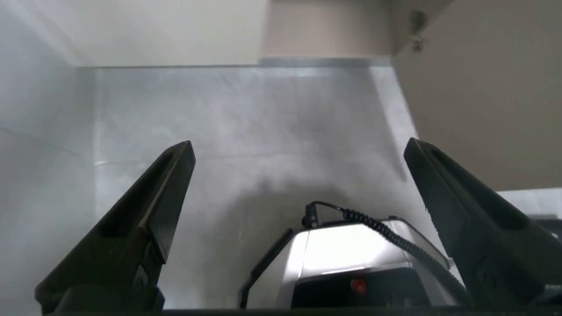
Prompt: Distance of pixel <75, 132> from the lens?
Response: about 686 mm

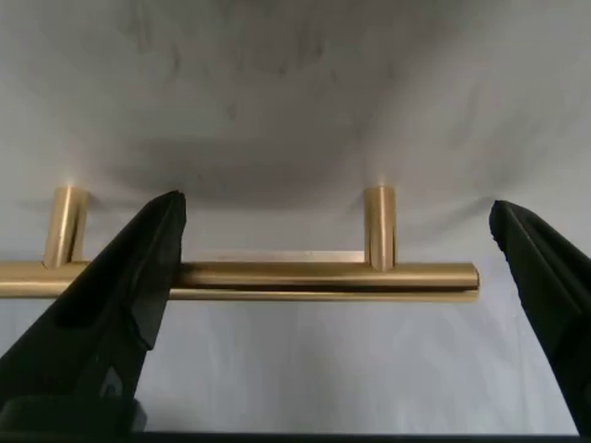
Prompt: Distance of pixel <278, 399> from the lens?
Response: about 515 mm

